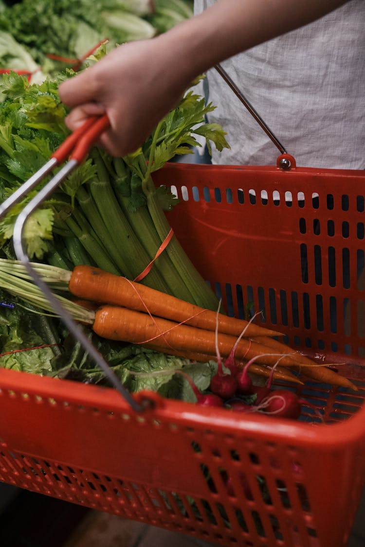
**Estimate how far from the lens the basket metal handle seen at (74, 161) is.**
51.9 centimetres

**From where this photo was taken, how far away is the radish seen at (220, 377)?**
67.4 centimetres

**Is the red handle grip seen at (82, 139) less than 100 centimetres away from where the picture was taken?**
Yes

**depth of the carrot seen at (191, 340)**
76.7 centimetres

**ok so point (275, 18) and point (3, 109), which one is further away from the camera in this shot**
Point (3, 109)

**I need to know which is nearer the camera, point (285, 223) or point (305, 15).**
Point (305, 15)

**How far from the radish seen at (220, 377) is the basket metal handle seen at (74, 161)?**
24.4 centimetres

